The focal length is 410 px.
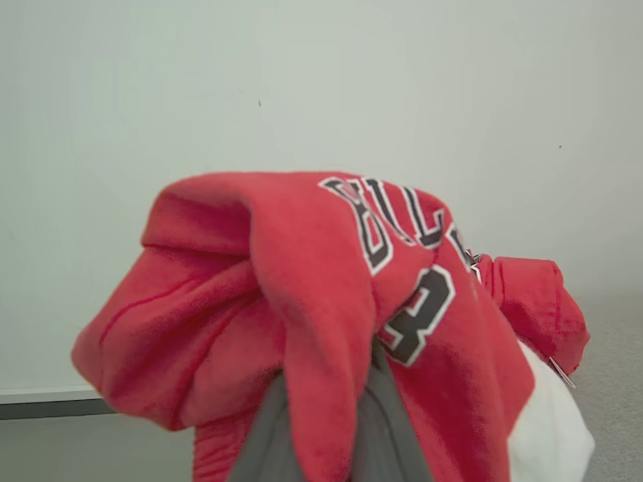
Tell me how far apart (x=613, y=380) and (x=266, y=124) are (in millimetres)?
578

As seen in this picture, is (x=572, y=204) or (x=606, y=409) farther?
(x=572, y=204)

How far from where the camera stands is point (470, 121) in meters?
0.697

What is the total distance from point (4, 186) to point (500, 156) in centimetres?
82.9

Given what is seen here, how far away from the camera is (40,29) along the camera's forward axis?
59.1 centimetres

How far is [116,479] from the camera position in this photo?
0.662 meters

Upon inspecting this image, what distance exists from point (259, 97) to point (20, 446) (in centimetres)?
78.7

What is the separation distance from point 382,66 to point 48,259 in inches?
25.24

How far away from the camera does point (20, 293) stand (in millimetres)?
697

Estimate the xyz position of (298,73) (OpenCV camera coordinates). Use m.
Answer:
(-0.039, -0.259, 0.647)

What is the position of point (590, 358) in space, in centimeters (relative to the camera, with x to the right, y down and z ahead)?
(27.6, 12.0, 38.6)

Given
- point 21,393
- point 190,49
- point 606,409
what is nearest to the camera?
point 606,409

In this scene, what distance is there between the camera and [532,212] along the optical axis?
761 mm

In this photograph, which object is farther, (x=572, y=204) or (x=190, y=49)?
(x=572, y=204)

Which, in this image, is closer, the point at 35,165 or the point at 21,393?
the point at 35,165

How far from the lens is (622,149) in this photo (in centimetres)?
74.0

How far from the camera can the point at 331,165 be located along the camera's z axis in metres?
0.694

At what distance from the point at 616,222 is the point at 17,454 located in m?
1.250

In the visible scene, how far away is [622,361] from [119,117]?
0.738m

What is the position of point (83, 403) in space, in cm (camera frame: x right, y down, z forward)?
(-47.8, 32.4, 77.2)

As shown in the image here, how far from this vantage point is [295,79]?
2.130 feet

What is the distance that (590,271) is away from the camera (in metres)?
0.816

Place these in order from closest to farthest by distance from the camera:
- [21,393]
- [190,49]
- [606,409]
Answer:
1. [606,409]
2. [190,49]
3. [21,393]
